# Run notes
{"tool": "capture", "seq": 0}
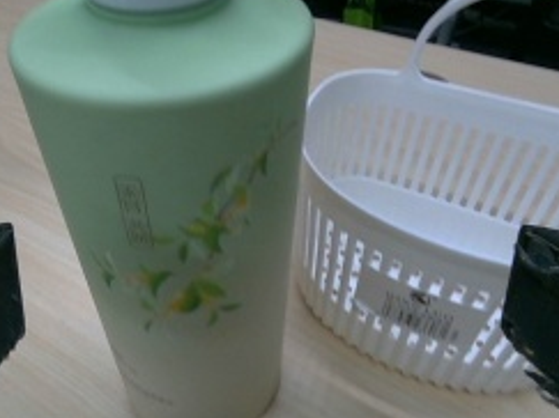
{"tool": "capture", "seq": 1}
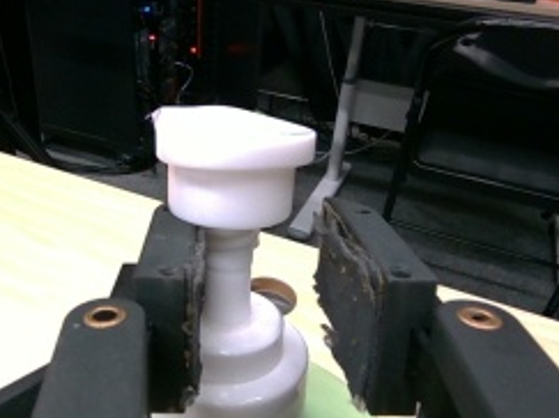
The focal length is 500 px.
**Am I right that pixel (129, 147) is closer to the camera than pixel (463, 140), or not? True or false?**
False

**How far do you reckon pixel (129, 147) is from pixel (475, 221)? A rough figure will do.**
1.21 metres

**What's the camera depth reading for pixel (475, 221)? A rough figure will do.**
1.74 metres

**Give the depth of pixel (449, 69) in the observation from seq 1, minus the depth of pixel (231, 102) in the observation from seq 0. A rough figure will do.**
1.00 metres

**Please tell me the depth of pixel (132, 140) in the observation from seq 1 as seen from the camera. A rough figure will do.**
1.76 metres

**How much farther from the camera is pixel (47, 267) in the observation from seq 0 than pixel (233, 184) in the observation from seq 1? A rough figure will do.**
0.21 metres

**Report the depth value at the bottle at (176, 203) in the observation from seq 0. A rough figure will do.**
0.12 metres

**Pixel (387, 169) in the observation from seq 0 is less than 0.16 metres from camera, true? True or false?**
False

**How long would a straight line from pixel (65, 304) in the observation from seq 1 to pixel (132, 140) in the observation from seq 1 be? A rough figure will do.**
1.45 metres

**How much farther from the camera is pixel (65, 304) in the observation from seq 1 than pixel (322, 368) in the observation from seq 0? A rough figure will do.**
0.14 metres

